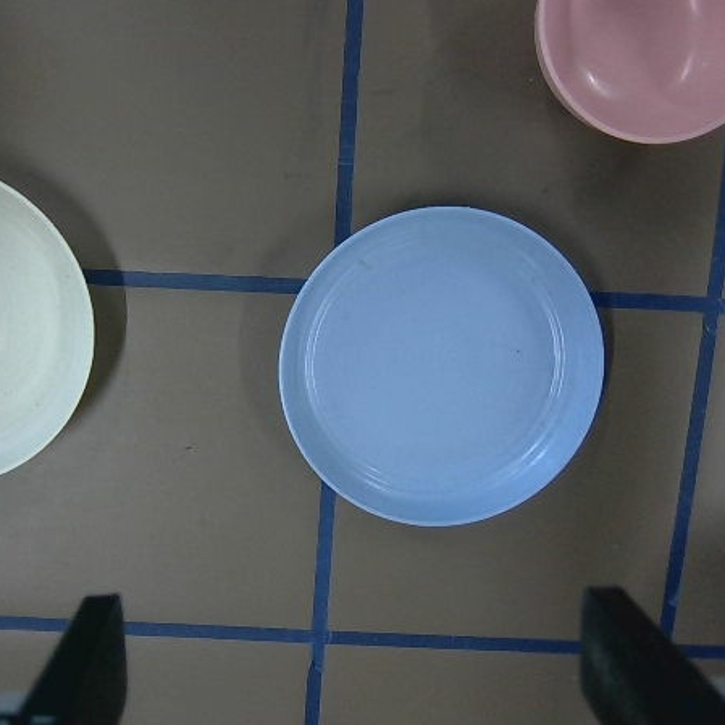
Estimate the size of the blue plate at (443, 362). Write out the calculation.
Real span ≈ 20.0 cm
Opposite edges: (280, 366), (603, 366)
Span in the image = 603 − 280 = 323 px
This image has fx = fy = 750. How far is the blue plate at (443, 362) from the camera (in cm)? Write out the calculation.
Distance = focal length × real span / span in the image = 750 × 20.0 / 323 = 46.4 cm
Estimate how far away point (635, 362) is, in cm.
48.8
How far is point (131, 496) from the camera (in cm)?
50.1
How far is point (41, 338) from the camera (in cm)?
47.4
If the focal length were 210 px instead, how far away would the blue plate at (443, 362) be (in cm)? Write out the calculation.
Distance = focal length × real span / span in the image = 210 × 20.0 / 323 = 13.0 cm
